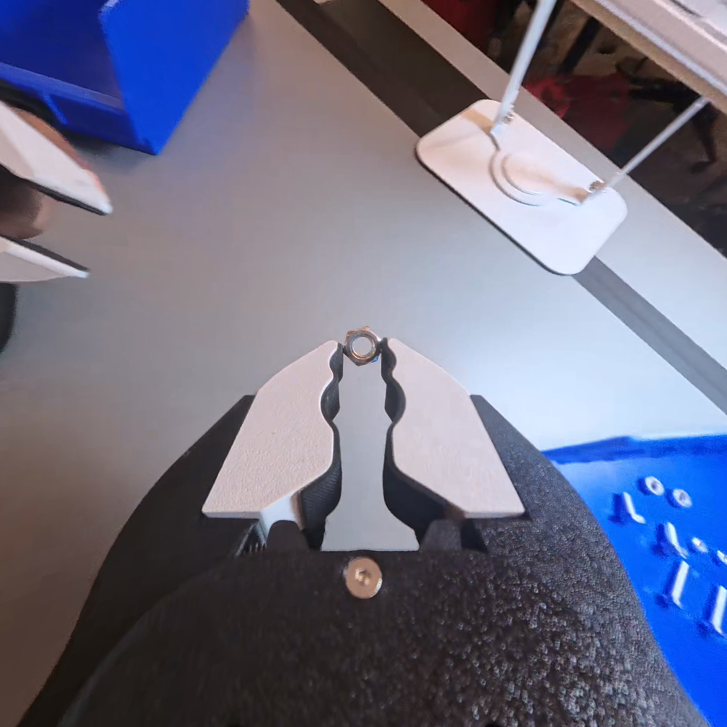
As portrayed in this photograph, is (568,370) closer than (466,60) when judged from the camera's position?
Yes

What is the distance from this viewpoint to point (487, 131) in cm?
36.7

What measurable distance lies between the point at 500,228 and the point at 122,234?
0.360m

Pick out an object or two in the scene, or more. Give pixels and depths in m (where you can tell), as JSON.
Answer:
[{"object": "grey table", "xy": [275, 244], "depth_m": 0.280}, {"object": "small silver hex nut", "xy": [362, 349]}]

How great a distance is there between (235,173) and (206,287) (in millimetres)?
127

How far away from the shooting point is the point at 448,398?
0.094 m

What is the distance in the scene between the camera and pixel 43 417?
209 mm

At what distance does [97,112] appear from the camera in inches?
9.62

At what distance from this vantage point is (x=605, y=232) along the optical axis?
0.345m

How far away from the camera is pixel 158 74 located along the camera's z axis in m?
0.258

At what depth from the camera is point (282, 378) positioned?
102 millimetres

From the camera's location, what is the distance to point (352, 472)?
228mm

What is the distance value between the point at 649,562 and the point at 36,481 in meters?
0.442

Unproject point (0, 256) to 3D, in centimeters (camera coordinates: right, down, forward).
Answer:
(-14.0, -4.1, 11.8)

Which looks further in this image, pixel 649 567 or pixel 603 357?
pixel 603 357

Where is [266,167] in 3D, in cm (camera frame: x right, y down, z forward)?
(-9.7, -19.7, 30.6)

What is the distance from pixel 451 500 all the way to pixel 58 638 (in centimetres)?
25.7

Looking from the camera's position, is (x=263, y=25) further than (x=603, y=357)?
Yes
